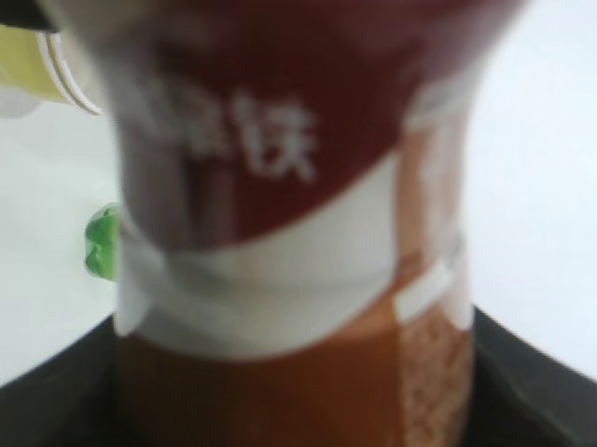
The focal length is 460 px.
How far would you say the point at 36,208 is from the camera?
31.0 cm

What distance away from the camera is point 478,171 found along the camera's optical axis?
43.0cm

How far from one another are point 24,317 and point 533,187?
0.434m

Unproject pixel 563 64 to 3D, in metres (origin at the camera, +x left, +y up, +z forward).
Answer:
(-0.241, 0.130, 0.422)

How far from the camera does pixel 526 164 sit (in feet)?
1.421

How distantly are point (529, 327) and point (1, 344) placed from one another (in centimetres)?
44.7

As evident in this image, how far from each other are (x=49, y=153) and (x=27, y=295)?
0.097m

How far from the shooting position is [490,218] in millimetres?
442

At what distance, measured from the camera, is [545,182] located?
17.06 inches

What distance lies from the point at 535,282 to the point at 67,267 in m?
0.421

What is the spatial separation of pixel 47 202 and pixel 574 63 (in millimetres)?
457

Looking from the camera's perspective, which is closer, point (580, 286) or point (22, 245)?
point (22, 245)

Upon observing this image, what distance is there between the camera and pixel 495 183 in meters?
0.438

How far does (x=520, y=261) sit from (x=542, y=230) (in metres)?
0.036

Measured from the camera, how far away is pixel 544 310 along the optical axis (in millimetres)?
457

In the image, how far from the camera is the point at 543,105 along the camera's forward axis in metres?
0.423

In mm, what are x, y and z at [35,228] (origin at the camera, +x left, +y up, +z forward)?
(179, -15, 312)

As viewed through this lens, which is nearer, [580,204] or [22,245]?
[22,245]

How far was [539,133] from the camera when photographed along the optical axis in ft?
1.401

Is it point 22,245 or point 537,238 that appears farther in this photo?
point 537,238

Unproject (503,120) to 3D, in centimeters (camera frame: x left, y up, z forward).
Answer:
(-18.8, 8.0, 42.7)
